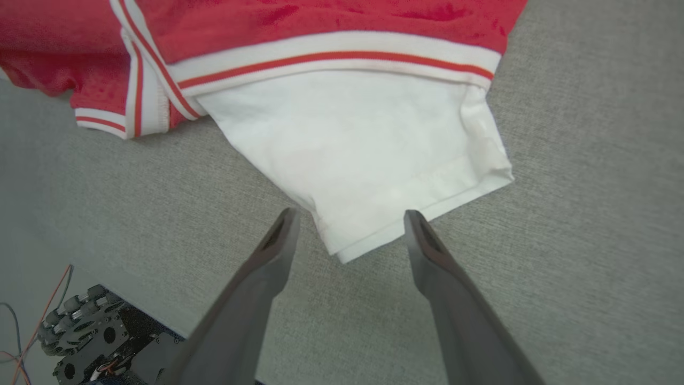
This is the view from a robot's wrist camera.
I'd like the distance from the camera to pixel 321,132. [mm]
144 mm
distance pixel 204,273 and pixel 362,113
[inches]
5.4 in
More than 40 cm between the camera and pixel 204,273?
No
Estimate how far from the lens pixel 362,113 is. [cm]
14.1 cm
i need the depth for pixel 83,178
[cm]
19.0 cm
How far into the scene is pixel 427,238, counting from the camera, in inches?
3.6 in
